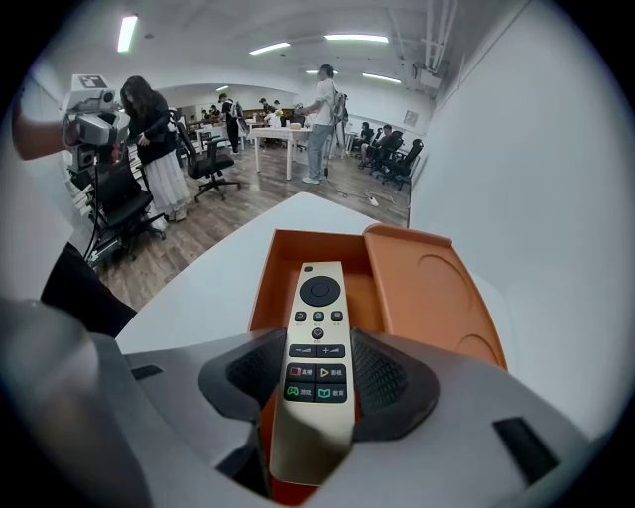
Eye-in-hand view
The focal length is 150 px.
Input: closer to camera: the open orange container located at (267,289) or the surface at (245,182)?
Output: The open orange container located at (267,289)
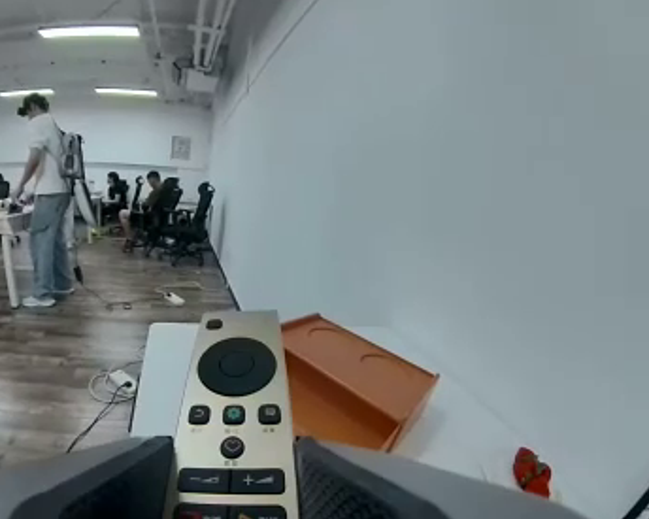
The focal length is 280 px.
Input: closer to camera: the gold remote control located at (231,512) or the box located at (353,387)?
Output: The gold remote control
